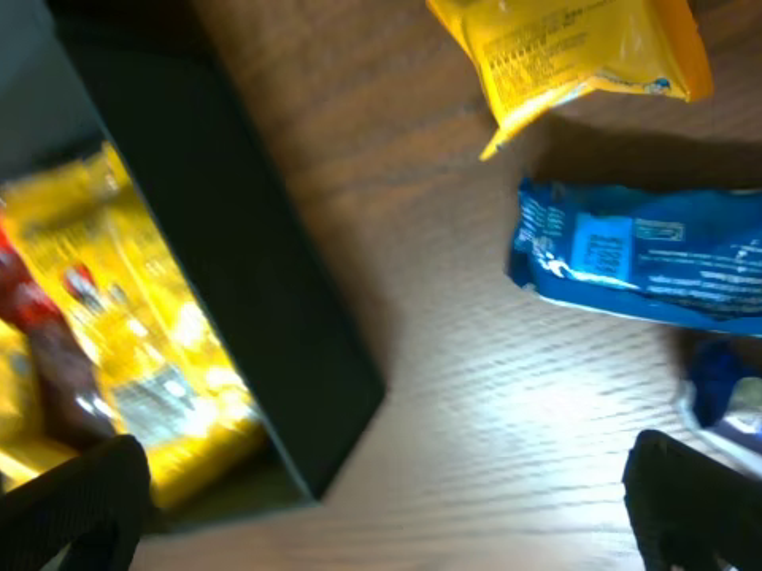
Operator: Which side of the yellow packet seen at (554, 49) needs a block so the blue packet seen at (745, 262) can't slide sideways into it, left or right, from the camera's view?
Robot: right
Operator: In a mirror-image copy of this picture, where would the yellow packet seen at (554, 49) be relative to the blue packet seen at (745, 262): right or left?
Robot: right
